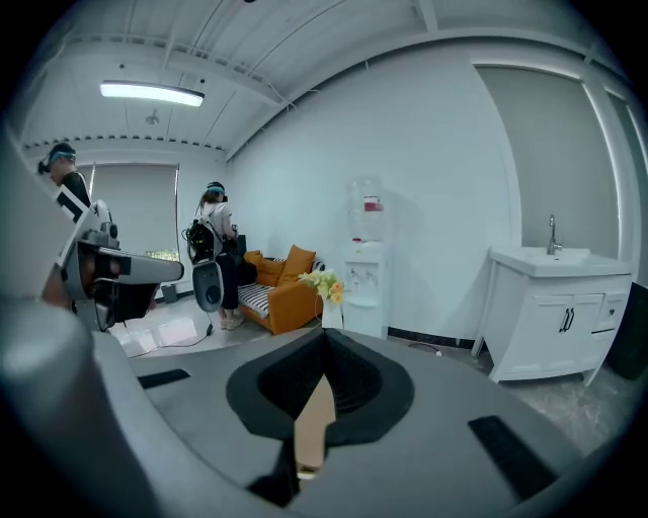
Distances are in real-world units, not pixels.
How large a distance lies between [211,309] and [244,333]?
0.422 meters

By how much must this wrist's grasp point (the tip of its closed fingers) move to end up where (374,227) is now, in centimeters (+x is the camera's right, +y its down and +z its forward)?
(34.0, -23.8, 91.1)

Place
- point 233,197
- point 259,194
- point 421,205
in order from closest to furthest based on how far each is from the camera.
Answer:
point 421,205 → point 259,194 → point 233,197

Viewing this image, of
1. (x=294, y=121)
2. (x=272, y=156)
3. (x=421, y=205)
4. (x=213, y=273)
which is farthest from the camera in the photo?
(x=272, y=156)

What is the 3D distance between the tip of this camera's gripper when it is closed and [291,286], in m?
1.146

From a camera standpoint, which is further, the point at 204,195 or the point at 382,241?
the point at 204,195

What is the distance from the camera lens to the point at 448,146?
79.1 centimetres

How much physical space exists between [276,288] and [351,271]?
57.9cm

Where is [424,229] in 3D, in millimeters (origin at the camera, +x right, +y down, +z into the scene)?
(723, -182, 1002)

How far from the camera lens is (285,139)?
5.621ft

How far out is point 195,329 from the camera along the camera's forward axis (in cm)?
132.1

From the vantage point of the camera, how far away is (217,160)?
257.2cm

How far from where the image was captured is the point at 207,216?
1.168 metres

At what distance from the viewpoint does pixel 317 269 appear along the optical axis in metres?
1.573

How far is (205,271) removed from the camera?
3.790 ft

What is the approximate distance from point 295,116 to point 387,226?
1.825 metres

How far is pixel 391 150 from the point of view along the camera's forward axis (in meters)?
1.043

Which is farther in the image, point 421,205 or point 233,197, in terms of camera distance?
point 233,197

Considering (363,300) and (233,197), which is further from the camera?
(233,197)

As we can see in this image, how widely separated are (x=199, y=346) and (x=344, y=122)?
2535 millimetres

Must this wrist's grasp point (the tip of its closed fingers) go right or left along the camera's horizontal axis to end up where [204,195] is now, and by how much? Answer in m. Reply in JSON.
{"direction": "left", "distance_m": 1.195}

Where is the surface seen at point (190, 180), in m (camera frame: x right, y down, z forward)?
(-2.636, -1.443, 2.273)

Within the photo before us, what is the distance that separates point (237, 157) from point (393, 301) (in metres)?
3.571

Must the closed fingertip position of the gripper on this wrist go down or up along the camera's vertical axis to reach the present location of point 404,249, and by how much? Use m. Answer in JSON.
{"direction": "up", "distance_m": 0.089}

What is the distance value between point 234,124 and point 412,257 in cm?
319.5

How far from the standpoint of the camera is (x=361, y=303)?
1.024 metres

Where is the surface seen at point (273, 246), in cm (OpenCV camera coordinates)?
(-71.7, -10.8, 207.8)
